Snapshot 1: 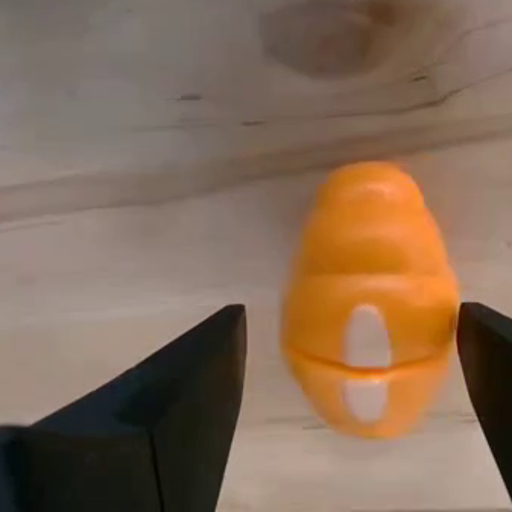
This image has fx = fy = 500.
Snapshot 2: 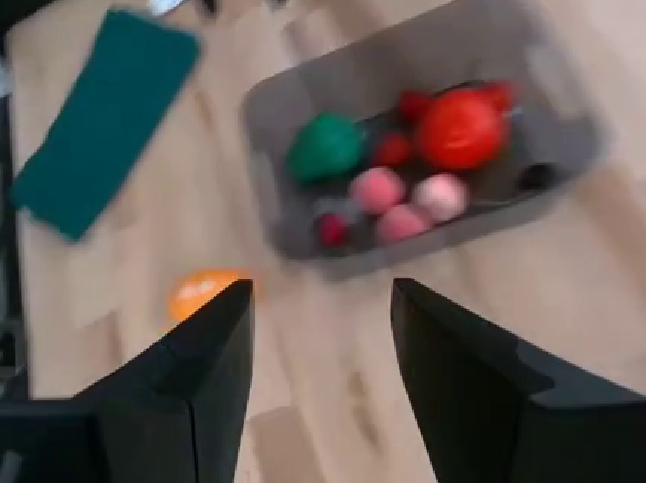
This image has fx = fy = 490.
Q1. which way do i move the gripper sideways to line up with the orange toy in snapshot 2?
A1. left

